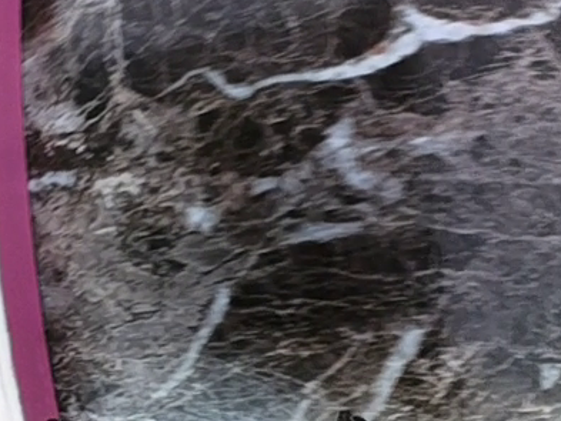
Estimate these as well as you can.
* **the spot at pixel 220,271 z distance from camera:** 13.0 centimetres.
* **the spot at pixel 156,50–the spot at pixel 320,219 distance:** 6.5 centimetres.
* **the spot at pixel 137,187 camera range:** 13.1 centimetres.
* **the spot at pixel 52,259 distance from viewpoint:** 13.4 centimetres.
